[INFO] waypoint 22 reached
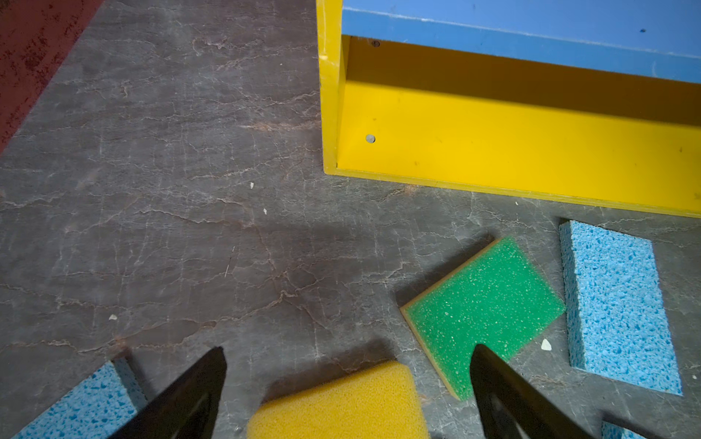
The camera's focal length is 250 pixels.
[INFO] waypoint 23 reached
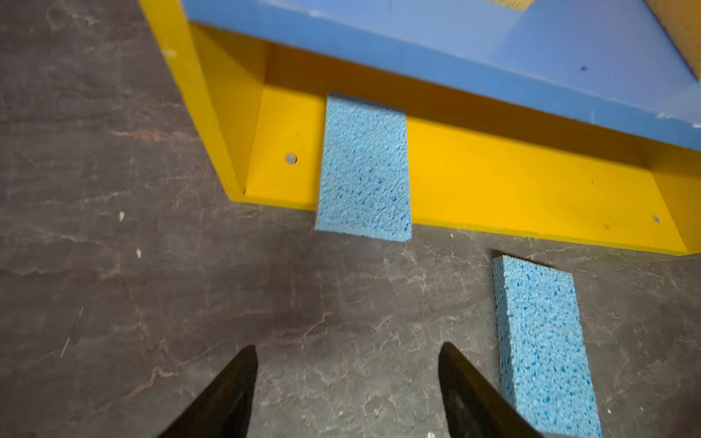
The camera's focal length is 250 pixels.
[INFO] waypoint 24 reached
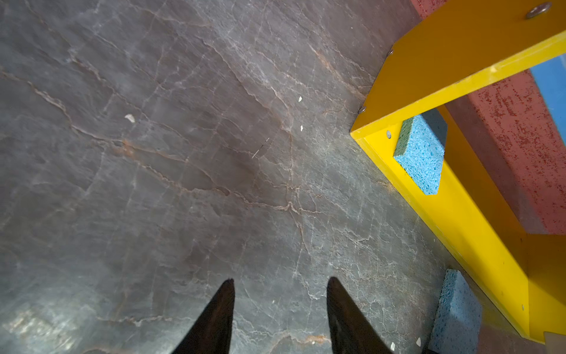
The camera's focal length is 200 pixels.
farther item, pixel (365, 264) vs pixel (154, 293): pixel (365, 264)
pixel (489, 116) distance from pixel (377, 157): 452 mm
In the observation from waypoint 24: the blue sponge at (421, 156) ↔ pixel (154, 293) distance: 297 mm
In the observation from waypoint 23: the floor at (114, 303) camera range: 156 mm
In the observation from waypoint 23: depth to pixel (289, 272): 188 mm
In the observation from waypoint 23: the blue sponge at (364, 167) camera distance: 205 mm
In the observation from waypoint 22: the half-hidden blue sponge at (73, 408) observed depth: 161 mm
